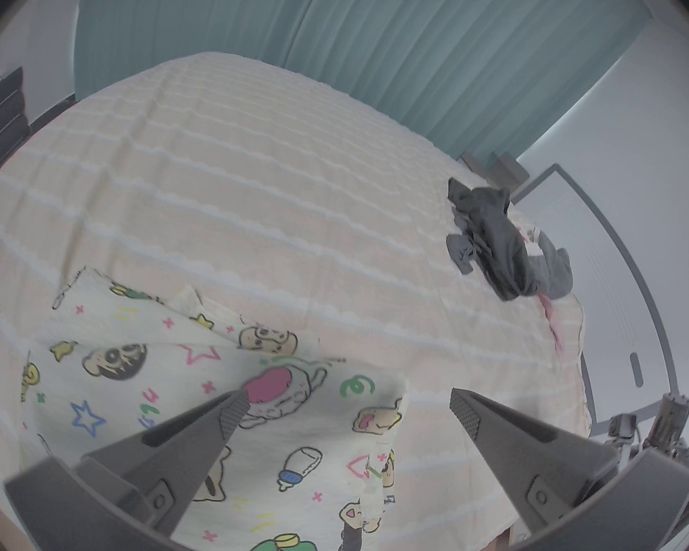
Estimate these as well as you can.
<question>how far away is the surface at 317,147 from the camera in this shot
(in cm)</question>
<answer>42.0 cm.</answer>
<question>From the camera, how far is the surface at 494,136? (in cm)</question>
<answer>121.5 cm.</answer>
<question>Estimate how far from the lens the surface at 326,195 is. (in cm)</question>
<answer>33.9 cm.</answer>
